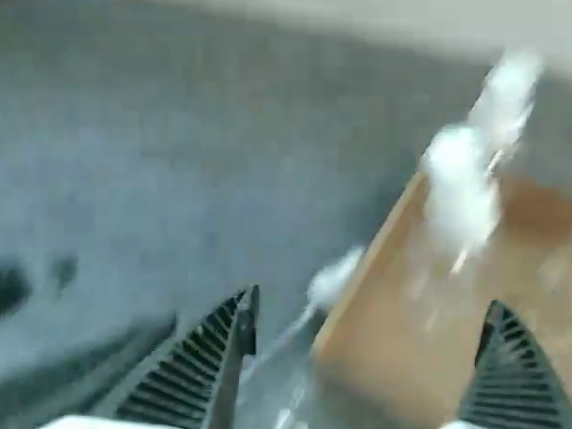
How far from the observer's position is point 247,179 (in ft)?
1.09

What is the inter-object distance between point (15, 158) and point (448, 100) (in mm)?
371

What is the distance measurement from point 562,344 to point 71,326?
0.30 metres

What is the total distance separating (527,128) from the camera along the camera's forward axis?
1.058 feet

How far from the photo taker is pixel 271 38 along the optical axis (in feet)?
1.41

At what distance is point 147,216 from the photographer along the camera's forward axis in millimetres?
325

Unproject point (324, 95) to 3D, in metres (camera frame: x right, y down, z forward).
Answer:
(0.033, -0.104, 0.374)

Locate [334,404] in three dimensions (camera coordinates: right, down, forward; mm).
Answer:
(27, 105, 236)

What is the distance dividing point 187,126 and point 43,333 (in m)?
0.19

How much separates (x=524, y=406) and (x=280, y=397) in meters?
0.18

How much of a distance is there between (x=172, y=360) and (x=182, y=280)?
0.21 metres

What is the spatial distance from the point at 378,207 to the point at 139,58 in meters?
0.29

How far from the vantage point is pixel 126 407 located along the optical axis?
0.250 ft

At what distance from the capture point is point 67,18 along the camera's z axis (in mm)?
501

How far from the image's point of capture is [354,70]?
0.39 m

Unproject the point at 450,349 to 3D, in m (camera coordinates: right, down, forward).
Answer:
(0.093, 0.077, 0.240)

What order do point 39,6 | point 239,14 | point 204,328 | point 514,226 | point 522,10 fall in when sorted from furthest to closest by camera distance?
point 39,6 > point 239,14 > point 522,10 > point 514,226 > point 204,328

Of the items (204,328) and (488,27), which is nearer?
(204,328)

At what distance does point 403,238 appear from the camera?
279 millimetres

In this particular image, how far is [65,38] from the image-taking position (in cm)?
47.8

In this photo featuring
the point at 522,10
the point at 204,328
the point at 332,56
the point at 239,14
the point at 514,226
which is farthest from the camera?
the point at 239,14

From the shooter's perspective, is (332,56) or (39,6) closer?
(332,56)
